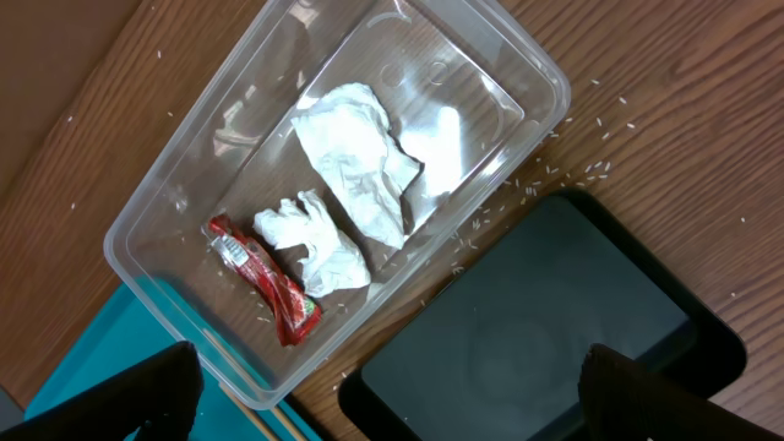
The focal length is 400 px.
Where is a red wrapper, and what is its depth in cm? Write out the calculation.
Location: (246, 257)
Opposite edges: (222, 214), (306, 334)
Size in the image = sqrt((306 - 222)^2 + (334 - 214)^2) = 146 px
Physical size: about 13.5 cm
Depth = focal length * physical size / size in the image = 400 * 13.5 / 146 = 37.0 cm
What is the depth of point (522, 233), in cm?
32.8
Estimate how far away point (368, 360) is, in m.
0.377
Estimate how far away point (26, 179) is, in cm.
44.4
